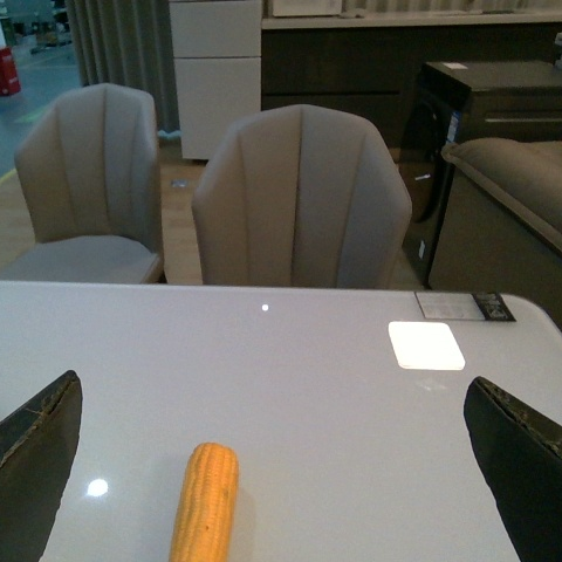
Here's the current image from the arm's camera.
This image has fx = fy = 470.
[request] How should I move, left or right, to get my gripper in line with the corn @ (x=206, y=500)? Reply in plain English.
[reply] Compared with the jaws, the corn @ (x=206, y=500) is off to the left.
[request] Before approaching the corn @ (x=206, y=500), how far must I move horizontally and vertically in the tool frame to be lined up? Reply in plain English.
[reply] Aligning the claw with the corn @ (x=206, y=500) in the gripper frame takes 0.032 m to the left and 0.287 m down.
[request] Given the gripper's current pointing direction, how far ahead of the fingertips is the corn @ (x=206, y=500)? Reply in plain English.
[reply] Only counting the approach direction, the corn @ (x=206, y=500) is forward of the fingertip plane by 0.175 m.
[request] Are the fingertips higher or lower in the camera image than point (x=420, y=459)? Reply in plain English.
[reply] The fingertips are higher in the camera image.
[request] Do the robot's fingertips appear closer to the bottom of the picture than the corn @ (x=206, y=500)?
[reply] No.
